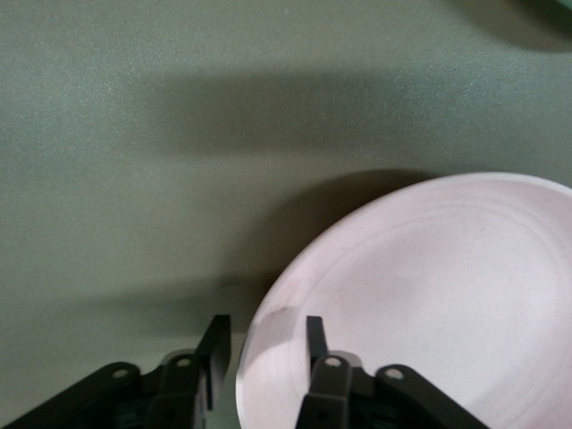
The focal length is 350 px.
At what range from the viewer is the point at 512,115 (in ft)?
0.52

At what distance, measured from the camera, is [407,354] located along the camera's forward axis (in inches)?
7.41

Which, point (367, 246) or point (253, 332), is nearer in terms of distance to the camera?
point (253, 332)

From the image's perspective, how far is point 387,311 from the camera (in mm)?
175

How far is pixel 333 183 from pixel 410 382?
0.09m

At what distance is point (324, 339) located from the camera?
0.452 ft

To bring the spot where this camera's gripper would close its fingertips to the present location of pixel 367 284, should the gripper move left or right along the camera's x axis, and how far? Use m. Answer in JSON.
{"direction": "right", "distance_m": 0.049}

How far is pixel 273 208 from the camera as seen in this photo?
0.511 feet

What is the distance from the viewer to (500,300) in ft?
0.61

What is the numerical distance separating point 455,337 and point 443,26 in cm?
15.5

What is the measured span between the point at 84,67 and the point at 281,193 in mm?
90

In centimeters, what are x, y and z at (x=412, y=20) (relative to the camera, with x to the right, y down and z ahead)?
(5.1, -8.1, 14.0)

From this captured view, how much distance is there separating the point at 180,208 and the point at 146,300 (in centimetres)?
4.8

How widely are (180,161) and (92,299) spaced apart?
7.6cm

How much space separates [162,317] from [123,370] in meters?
0.05

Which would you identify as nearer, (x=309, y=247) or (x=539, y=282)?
(x=309, y=247)

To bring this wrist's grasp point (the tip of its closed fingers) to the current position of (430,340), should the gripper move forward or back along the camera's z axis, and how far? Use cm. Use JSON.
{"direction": "forward", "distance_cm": 2.3}

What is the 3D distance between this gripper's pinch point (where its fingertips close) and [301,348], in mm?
19

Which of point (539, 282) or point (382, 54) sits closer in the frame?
point (382, 54)

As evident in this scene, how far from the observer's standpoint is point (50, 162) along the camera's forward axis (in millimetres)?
136

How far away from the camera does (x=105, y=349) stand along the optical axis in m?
0.16

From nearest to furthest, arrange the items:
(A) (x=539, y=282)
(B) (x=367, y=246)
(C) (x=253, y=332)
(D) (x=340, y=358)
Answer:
(D) (x=340, y=358)
(C) (x=253, y=332)
(B) (x=367, y=246)
(A) (x=539, y=282)

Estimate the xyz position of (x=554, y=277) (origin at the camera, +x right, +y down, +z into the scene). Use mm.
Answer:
(141, 31, 182)

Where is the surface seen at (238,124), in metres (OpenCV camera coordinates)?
(-0.021, -0.039, 0.143)

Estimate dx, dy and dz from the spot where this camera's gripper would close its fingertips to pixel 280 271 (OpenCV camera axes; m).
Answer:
(0.006, -0.037, 0.002)

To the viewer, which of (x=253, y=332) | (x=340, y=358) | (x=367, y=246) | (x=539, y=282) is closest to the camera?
(x=340, y=358)

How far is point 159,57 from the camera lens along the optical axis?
5.16 inches
